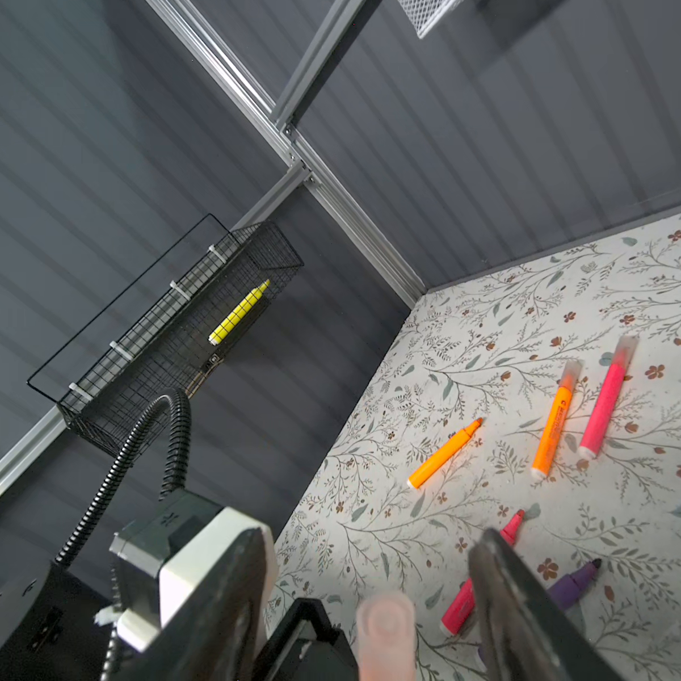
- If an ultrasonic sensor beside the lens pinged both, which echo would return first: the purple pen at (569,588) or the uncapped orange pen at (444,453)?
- The purple pen.
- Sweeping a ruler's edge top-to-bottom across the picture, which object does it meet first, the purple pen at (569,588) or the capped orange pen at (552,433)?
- The capped orange pen.
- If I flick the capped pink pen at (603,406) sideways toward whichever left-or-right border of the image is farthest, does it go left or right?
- Left.
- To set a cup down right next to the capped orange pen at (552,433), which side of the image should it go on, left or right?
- Right.
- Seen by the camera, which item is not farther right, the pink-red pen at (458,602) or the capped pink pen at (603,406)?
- The pink-red pen.
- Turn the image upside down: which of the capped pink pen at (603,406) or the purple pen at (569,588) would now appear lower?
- The capped pink pen.
